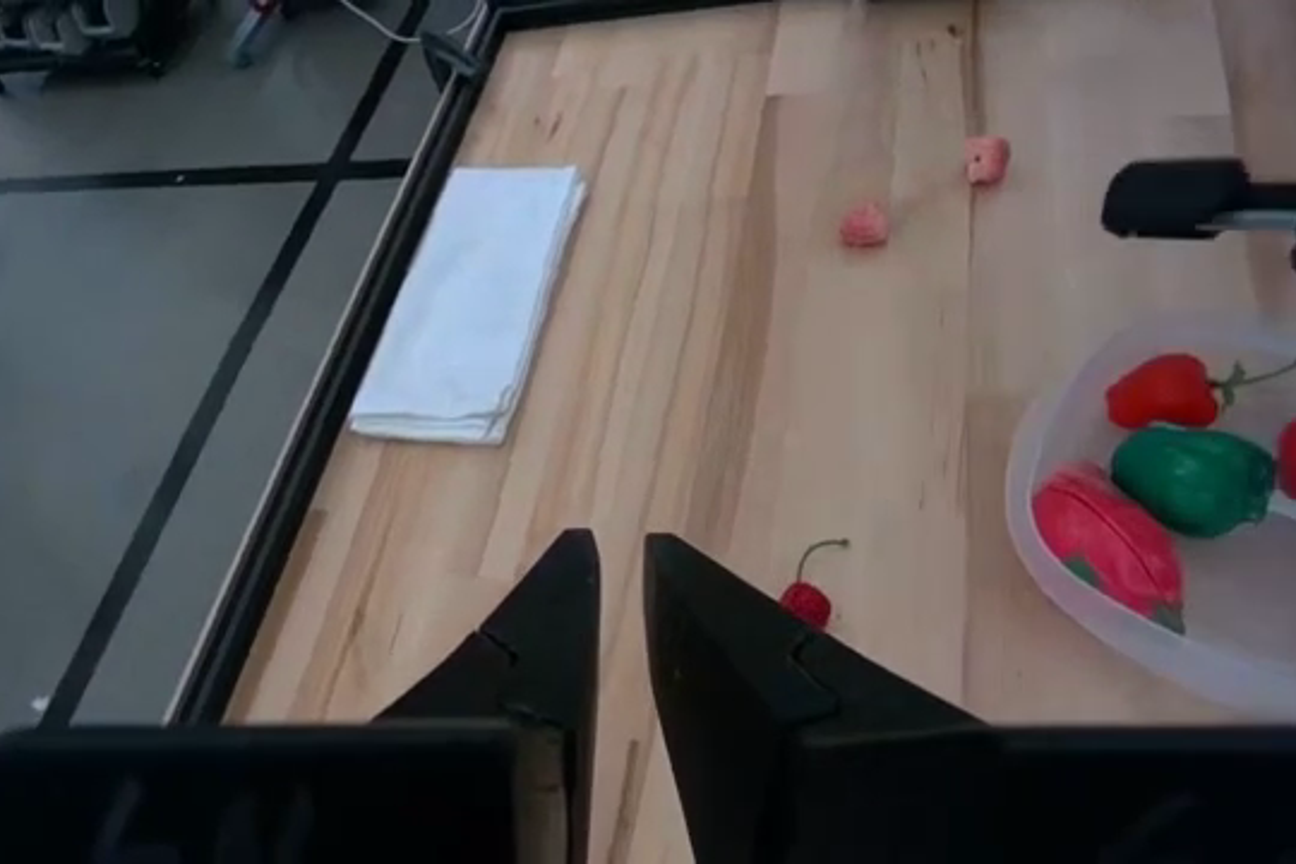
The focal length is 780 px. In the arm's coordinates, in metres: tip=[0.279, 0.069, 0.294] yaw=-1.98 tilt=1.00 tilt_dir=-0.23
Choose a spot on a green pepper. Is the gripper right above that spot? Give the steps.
Green pepper: pixel (1196, 471)
Spot straight below the gripper: (756, 861)
Offset right in the image: about 0.209 m
Offset up in the image: about 0.133 m
Image right, in the arm's axes = (cos(yaw), sin(yaw)) = (cos(-1.98), sin(-1.98)) = (-0.398, -0.917)
Image up, in the arm's axes = (-sin(yaw), cos(yaw)) = (0.917, -0.398)
Move = offset right * image right + offset up * image up = 0.209 * (-0.398, -0.917) + 0.133 * (0.917, -0.398) = (0.039, -0.245) m
Goal = tip + move = (0.279, 0.069) + (0.039, -0.245) = (0.318, -0.176) m
Distance to move = sqrt(0.039^2 + (-0.245)^2) = 0.248 m
Lined up (within 0.02 m)? 0.248 >= 0.02, so no
